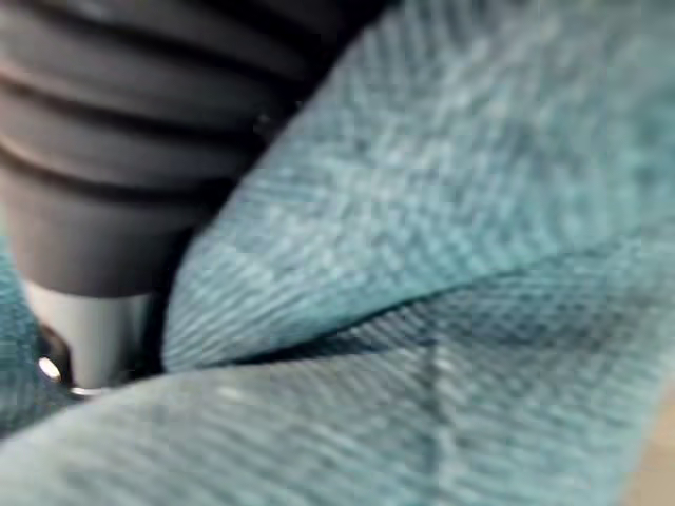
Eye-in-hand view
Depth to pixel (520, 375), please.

approximately 5.2 centimeters

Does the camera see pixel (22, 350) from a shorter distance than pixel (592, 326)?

no

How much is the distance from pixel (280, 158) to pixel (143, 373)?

approximately 7.0 centimeters

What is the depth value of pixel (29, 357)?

approximately 8.7 centimeters

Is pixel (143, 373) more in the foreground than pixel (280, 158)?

no

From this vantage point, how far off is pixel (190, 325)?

approximately 6.7 centimeters

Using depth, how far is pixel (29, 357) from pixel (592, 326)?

approximately 13.5 centimeters

